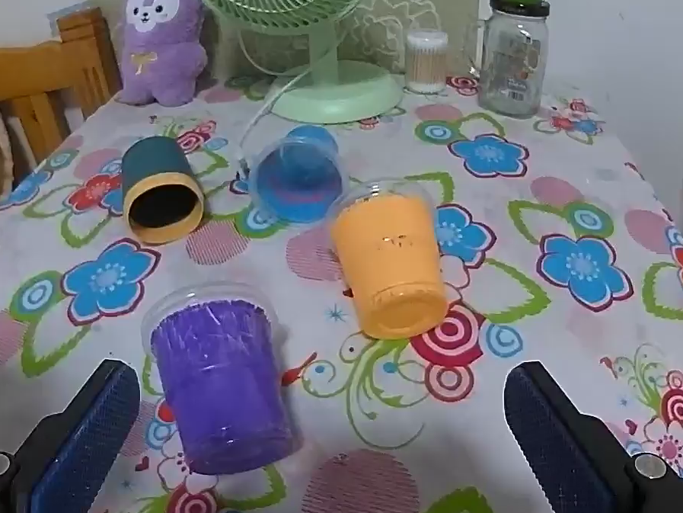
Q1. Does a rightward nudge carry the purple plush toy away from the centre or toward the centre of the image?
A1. toward the centre

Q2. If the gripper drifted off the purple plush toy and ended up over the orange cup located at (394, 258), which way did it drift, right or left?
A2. right

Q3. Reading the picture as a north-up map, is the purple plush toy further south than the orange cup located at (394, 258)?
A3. no

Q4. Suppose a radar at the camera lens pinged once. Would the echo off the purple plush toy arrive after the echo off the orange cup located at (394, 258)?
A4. yes

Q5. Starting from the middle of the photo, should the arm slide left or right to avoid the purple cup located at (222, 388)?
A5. right

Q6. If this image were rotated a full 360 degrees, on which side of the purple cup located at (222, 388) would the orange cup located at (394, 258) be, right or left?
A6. right

